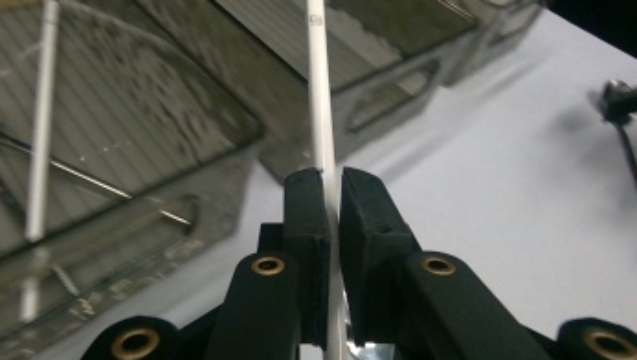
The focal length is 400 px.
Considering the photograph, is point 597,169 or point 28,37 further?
point 597,169

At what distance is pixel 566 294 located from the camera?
0.245 m

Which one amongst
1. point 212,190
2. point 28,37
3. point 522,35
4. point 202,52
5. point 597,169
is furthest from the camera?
point 522,35

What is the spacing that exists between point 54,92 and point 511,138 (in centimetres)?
33.2

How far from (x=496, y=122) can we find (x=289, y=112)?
0.212 m

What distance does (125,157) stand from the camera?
0.726ft

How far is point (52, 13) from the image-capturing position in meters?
0.276

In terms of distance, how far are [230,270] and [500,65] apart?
1.109 ft

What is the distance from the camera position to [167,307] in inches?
7.09

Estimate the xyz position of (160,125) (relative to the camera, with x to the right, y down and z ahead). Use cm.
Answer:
(-9.8, -3.4, 24.0)

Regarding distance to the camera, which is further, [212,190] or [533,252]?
[533,252]

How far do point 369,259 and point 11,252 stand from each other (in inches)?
3.86

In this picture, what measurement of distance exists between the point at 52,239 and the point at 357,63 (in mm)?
276

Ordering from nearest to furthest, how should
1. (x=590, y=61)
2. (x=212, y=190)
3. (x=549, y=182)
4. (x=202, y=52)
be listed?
(x=212, y=190) < (x=202, y=52) < (x=549, y=182) < (x=590, y=61)

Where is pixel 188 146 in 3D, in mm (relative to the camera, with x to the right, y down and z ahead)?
(-78, -20, 235)

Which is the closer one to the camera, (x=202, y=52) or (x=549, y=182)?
(x=202, y=52)

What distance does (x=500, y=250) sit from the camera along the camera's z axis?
9.95 inches

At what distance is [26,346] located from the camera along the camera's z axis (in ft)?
0.462

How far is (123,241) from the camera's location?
0.191 meters

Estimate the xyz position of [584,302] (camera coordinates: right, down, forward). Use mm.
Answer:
(158, 73, 246)

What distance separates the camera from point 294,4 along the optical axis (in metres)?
0.370

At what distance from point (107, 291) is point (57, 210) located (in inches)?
2.55

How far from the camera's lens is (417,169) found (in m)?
0.278
